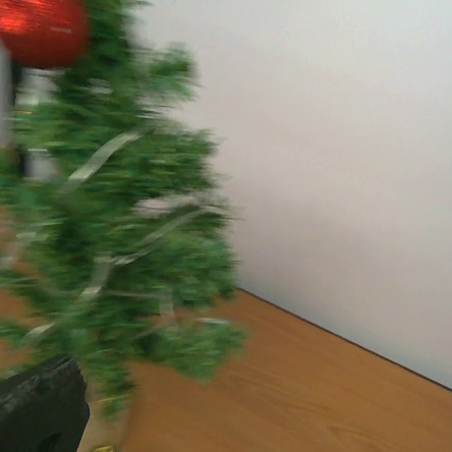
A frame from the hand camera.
If the screen darkens row by row starting at the bottom, which of the tree or the red bauble goes dark first?
the tree
Measuring in pixels up from the bottom edge of the photo, is the red bauble at a lesser height than the tree?
no
